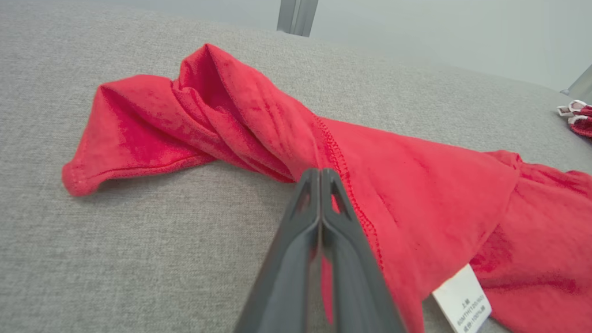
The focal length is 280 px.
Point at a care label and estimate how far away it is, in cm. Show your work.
Position in the image: (461, 299)
Edges: (450, 278), (479, 327)
Size in the image = sqrt((479 - 450)^2 + (327 - 278)^2) = 57 px
True size: about 3.0 cm
Distance from the camera = focal length * true size / size in the image = 280 * 3.0 / 57 = 14.7 cm
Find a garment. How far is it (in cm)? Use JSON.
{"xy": [458, 207], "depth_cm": 15.7}
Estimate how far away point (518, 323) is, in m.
0.153
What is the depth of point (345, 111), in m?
0.248
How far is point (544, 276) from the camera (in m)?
0.158
